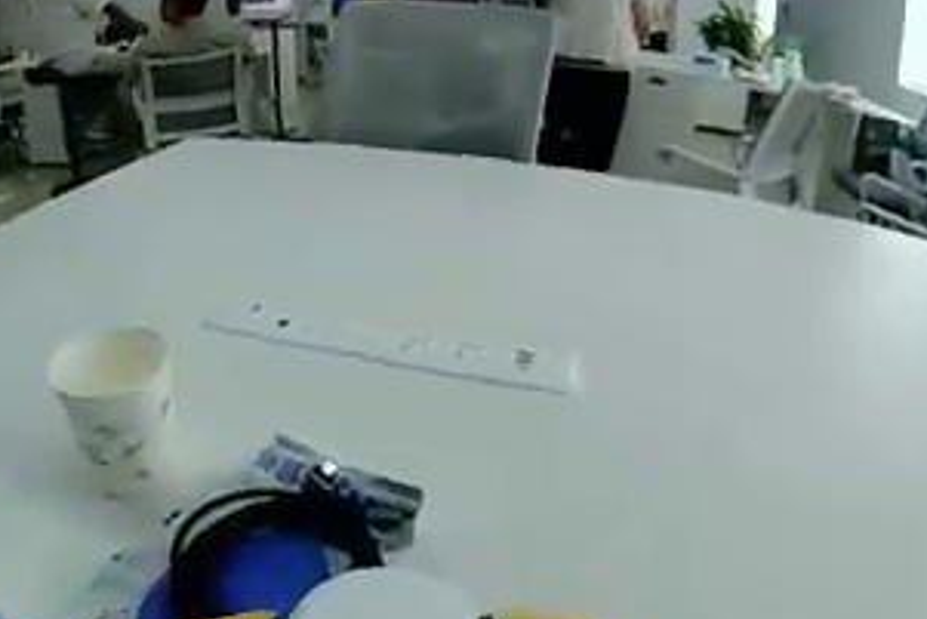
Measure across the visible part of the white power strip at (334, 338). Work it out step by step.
Real span ≈ 31.2 cm
Edge pixels: (204, 319), (576, 375)
Span in pixels = √((576 - 204)² + (375 - 319)²) = 376 px
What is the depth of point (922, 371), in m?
0.46
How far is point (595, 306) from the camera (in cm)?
57.4
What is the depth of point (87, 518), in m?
0.35
